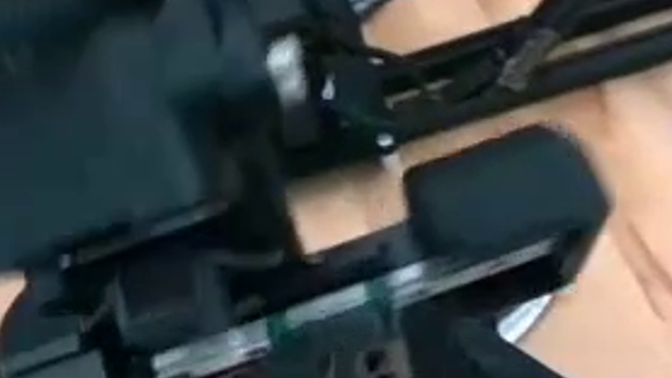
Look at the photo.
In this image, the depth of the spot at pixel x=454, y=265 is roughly 0.176 meters.
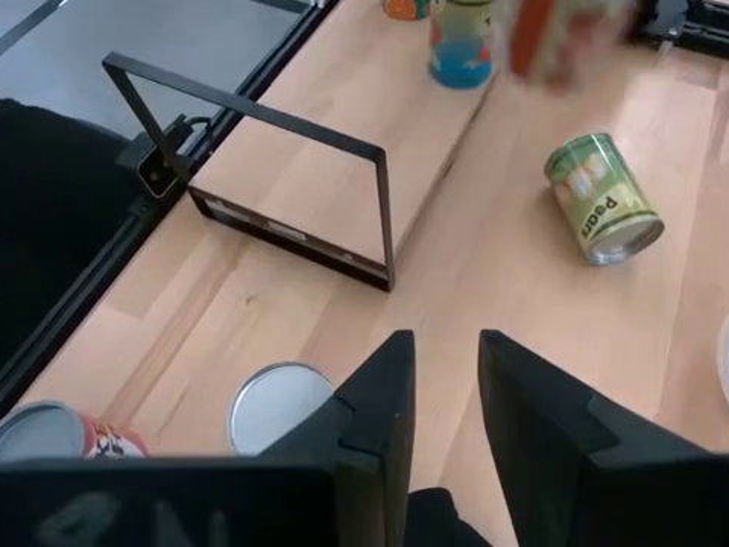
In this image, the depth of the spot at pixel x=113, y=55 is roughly 0.330 meters.
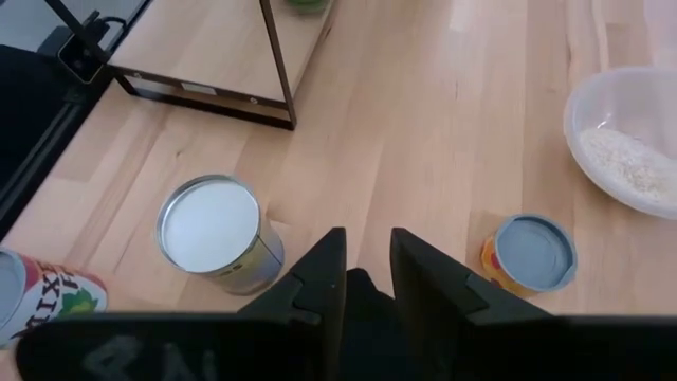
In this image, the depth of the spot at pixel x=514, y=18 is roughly 0.433 meters.
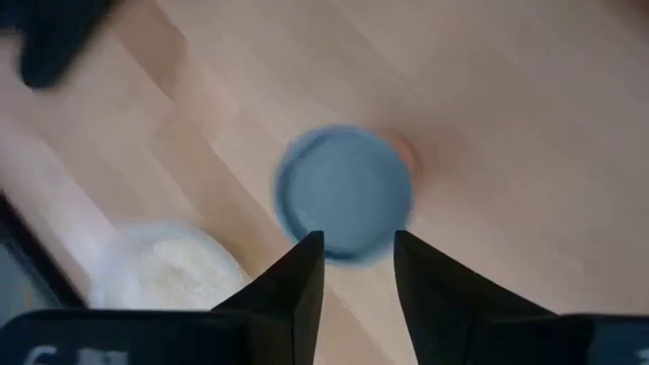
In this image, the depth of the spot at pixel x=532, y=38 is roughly 0.179 meters.
